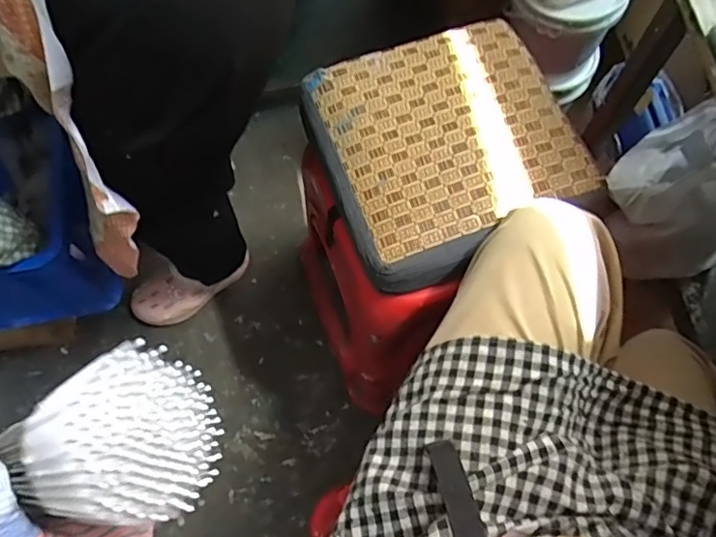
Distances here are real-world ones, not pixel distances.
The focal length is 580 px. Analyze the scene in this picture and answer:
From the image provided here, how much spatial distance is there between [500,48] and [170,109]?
399mm

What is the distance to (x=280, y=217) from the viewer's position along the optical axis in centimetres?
122.1

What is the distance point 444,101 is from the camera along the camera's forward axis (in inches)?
26.89

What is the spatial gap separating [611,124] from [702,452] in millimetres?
492

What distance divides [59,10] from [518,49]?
0.50 metres

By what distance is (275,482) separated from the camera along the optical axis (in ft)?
3.54

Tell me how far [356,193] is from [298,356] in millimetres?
559

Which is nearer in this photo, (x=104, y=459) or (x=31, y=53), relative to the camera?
(x=104, y=459)

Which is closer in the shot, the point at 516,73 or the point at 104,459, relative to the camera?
the point at 104,459

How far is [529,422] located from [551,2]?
713 mm

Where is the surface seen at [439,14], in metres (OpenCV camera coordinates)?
(0.167, -0.520, 1.193)

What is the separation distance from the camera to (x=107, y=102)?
521 mm

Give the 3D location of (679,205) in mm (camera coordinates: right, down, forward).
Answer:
(506, -99, 916)

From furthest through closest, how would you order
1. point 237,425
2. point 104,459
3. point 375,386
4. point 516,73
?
1. point 237,425
2. point 375,386
3. point 516,73
4. point 104,459

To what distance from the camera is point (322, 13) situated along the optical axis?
1519mm

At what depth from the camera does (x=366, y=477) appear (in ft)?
1.65

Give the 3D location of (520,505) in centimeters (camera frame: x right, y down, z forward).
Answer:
(12.9, 18.8, 46.0)

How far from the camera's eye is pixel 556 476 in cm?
46.4

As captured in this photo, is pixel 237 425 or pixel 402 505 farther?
pixel 237 425

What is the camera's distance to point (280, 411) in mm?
1117

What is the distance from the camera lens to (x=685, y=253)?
1.13 meters

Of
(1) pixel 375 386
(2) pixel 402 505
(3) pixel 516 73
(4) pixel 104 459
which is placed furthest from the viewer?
(1) pixel 375 386

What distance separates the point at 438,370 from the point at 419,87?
346 millimetres
